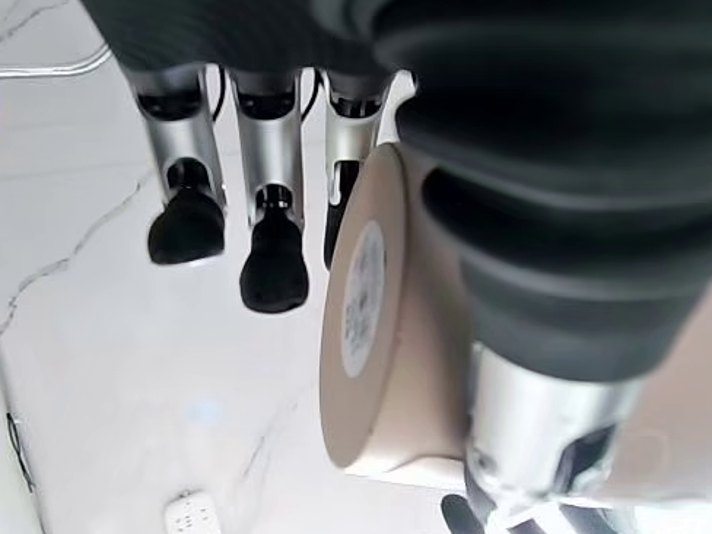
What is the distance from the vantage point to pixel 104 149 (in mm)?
758

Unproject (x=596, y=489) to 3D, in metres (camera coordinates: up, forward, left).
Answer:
(-0.048, 0.097, -0.051)

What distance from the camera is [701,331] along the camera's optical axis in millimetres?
100

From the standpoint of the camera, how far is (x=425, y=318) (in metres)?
0.092

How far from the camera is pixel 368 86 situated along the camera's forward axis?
0.115 metres

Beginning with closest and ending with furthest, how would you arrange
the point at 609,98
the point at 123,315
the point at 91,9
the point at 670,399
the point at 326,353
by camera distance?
the point at 609,98, the point at 91,9, the point at 670,399, the point at 326,353, the point at 123,315

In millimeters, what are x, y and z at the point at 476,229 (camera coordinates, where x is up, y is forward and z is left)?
(5, 65, -17)

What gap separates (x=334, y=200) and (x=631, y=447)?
104mm

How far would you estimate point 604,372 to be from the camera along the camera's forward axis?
71 millimetres

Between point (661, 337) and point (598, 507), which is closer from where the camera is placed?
point (661, 337)

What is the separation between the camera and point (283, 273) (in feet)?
0.415

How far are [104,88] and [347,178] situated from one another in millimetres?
826

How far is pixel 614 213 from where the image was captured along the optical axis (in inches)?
2.32

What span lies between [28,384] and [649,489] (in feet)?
2.401

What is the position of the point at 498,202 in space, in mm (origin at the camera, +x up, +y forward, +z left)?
(9, 63, -19)

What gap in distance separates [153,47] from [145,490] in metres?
0.704

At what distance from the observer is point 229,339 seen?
0.748 meters

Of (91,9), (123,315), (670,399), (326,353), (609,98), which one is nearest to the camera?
(609,98)

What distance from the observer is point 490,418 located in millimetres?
84

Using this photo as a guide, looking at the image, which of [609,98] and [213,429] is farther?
[213,429]

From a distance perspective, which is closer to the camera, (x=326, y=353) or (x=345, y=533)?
(x=326, y=353)

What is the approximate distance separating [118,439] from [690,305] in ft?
2.390

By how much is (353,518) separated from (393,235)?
2.562 ft
